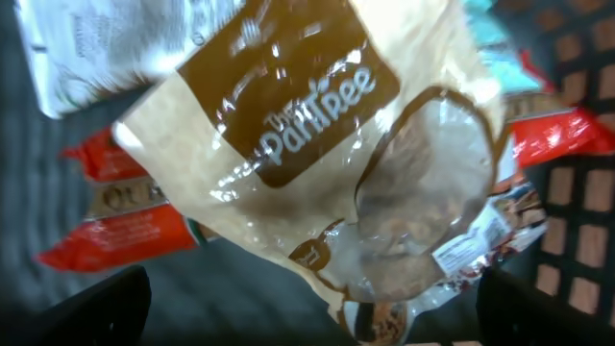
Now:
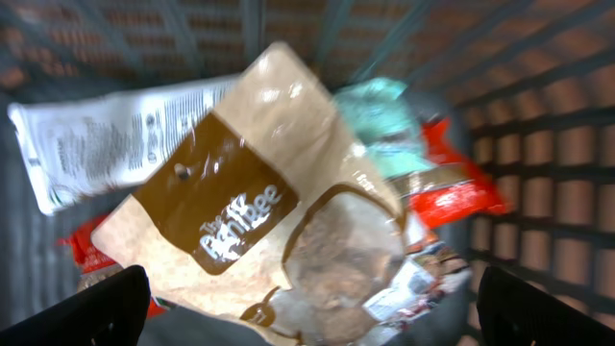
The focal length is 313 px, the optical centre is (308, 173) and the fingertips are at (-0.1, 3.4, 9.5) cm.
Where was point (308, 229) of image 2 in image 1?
[402, 134]
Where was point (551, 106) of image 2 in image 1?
out of view
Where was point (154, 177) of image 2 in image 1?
[211, 41]
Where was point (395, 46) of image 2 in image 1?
out of view
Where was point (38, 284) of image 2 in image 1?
[36, 208]
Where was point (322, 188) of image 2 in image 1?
[422, 84]
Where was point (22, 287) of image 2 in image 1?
[16, 210]
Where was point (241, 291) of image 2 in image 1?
[297, 219]
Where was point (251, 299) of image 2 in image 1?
[305, 232]
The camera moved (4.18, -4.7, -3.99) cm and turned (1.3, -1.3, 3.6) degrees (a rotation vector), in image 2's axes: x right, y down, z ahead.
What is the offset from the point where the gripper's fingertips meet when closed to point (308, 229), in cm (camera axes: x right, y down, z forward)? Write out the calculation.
In image 1: (402, 134)
Lens distortion: small
With the camera's turn undone = (402, 134) rotated by (-1.3, 1.3, -3.6) degrees = (407, 135)
Parallax in x = 407 - 308 = 99 px
Pixels from centre = 407 - 308 = 99 px
Depth = (focal length × move right - pixels from centre × move ahead) / parallax = (313 × 4.18 - 99 × (-3.99)) / 99 = (1308.34 - (-395.01)) / 99 = 1703.35 / 99 = 17.2 cm
Right of the camera = (x - centre x) × depth / focal length = (308 - 308) × 17.2 / 313 = 0.0 cm
Down from the camera = (y - centre y) × depth / focal length = (229 - 173) × 17.2 / 313 = 3.1 cm
Offset = (right, down, depth) - fingertips = (0.0, 3.1, 17.2) - (-0.1, 3.4, 9.5) = (0.1, -0.3, 7.7) cm
Between the fingers? no
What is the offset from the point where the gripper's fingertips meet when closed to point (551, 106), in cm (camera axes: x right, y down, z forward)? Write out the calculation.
In image 1: out of view, so can't triangulate
Depth by eye ≈ 19.1 cm
Right of the camera ≈ 15.0 cm
Down from the camera ≈ -4.2 cm
Offset = (right, down, depth) - fingertips = (15.0, -4.2, 19.1) - (-0.1, 3.4, 9.5) = (15.1, -7.6, 9.6) cm
Between the fingers? no
